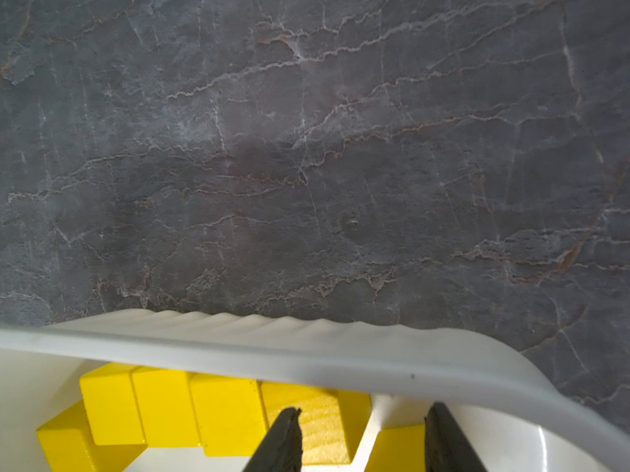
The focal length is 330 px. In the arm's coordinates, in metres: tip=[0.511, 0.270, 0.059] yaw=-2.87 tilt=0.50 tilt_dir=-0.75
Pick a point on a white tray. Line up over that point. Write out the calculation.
White tray: at (305, 359)
Going straight down, the gripper lands at: (389, 373)
Gap right in the image ≈ -0.006 m
Gap up in the image ≈ 0.029 m
Image right, in the arm's axes = (cos(yaw), sin(yaw)) = (cos(-2.87), sin(-2.87)) = (-0.963, -0.268)
Image up, in the arm's axes = (-sin(yaw), cos(yaw)) = (0.268, -0.963)
Move = gap right × image right + gap up × image up = -0.006 × (-0.963, -0.268) + 0.029 × (0.268, -0.963) = (0.014, -0.026) m
New position = tip + move = (0.511, 0.270) + (0.014, -0.026) = (0.525, 0.244) m
Length of the move = √(0.014² + (-0.026)²) = 0.030 m
Lined up before the move (within 0.02 m)? 0.030 ≥ 0.02, so no
